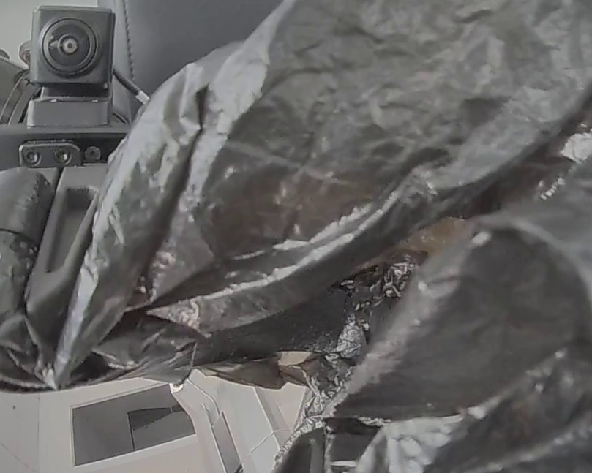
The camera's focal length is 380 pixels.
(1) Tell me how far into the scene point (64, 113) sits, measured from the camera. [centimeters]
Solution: Around 12.2 centimeters.
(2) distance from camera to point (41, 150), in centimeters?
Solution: Close to 11.1 centimeters.
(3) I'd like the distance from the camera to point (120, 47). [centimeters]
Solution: I'd say 24.6 centimeters.
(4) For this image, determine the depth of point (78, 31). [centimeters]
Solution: Depth: 11.6 centimeters.
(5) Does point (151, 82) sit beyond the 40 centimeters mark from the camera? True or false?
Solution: False
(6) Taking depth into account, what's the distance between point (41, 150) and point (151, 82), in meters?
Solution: I get 0.167 meters.
